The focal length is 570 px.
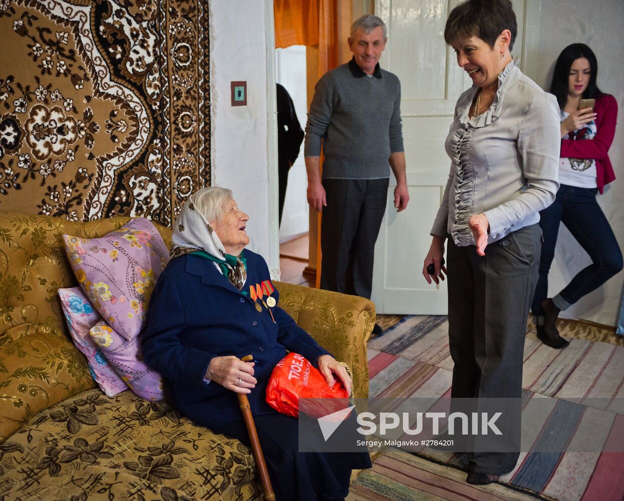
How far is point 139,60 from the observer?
2.02m

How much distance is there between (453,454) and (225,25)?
1.91 metres

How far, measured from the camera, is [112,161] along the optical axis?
1.98 metres

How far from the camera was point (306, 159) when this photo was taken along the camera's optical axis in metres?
2.99

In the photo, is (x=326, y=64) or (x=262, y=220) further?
(x=326, y=64)

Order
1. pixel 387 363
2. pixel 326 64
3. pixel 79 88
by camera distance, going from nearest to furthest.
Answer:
1. pixel 79 88
2. pixel 387 363
3. pixel 326 64

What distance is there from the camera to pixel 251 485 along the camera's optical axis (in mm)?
1436

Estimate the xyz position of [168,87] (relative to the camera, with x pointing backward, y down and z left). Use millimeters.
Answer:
(-2139, -612, 540)

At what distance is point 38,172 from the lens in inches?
69.6

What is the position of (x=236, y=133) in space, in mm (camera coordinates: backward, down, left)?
(-2494, -512, 330)

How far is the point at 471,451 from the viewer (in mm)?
1954

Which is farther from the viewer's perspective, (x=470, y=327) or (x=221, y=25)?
(x=221, y=25)

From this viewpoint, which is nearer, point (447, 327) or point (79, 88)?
point (79, 88)

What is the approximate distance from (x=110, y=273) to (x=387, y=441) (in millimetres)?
1220

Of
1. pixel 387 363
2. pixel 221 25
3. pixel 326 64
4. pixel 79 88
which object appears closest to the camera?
pixel 79 88

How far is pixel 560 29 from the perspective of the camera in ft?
10.3

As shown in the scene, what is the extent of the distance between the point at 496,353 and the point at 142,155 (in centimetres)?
140

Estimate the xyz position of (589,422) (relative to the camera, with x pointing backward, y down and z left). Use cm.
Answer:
(-231, 70, -112)

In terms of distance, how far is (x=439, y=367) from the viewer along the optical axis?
2781 mm

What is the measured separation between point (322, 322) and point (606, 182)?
2.01 meters

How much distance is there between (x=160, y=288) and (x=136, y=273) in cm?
16

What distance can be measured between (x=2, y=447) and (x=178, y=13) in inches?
62.6

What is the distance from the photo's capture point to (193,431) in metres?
1.51
